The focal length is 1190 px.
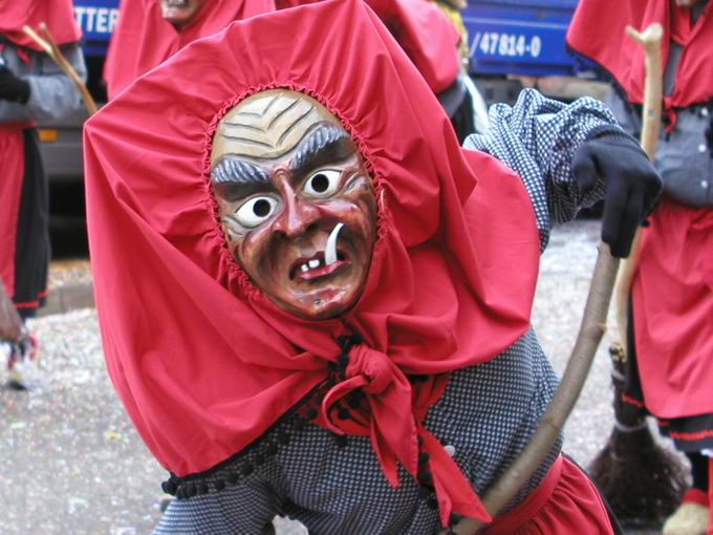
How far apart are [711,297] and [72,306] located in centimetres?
398

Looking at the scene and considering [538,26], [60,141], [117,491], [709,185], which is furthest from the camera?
[538,26]

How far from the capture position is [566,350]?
561 centimetres

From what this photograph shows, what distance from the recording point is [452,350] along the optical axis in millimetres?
1841

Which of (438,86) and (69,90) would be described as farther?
(69,90)

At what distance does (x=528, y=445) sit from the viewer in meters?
1.93

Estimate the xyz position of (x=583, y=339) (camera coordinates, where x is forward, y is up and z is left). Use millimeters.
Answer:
(1950, -118, -372)

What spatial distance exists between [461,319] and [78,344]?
409cm

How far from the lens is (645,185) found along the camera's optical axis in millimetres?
1895

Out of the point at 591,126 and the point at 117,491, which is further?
the point at 117,491

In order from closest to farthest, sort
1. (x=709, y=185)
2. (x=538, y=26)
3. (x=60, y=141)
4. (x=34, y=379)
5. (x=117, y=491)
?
(x=709, y=185) → (x=117, y=491) → (x=34, y=379) → (x=60, y=141) → (x=538, y=26)

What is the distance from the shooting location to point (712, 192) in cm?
331

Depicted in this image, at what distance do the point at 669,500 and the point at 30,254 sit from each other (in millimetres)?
2729

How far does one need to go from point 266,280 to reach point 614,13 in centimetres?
218

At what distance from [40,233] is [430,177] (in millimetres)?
3442

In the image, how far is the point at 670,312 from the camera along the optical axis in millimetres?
3447

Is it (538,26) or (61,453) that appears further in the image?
(538,26)

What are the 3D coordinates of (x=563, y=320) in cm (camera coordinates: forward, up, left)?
(612, -27, -106)

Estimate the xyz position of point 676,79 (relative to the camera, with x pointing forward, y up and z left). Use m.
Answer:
(3.38, 0.53, -0.91)

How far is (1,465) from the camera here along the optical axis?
4.31 m

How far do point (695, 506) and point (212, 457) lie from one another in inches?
85.1

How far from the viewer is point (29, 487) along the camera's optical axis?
13.6 ft

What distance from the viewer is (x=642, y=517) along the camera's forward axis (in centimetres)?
385
